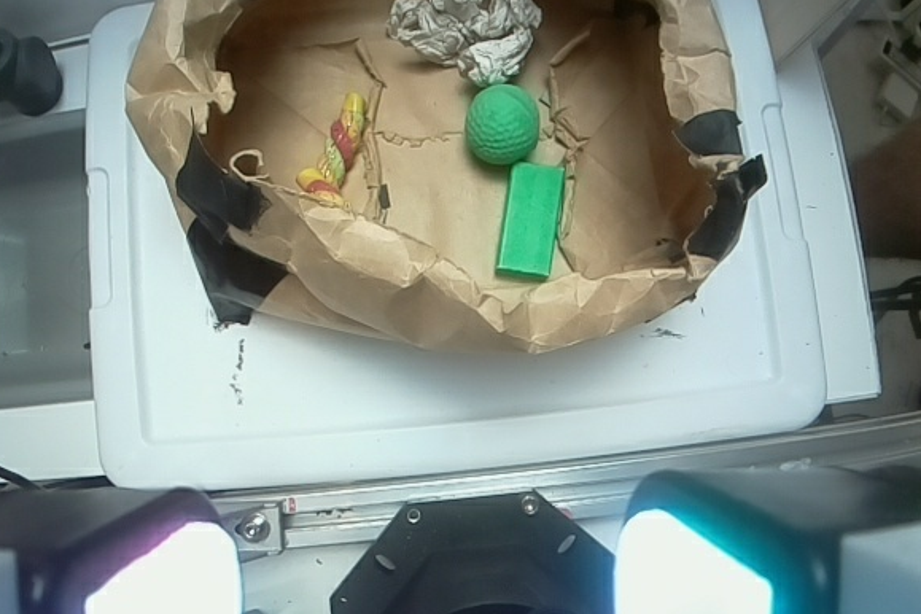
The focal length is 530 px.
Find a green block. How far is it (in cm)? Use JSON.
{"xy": [527, 233], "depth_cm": 28.8}
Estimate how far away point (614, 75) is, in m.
0.300
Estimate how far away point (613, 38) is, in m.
0.299
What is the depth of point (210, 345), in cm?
29.1
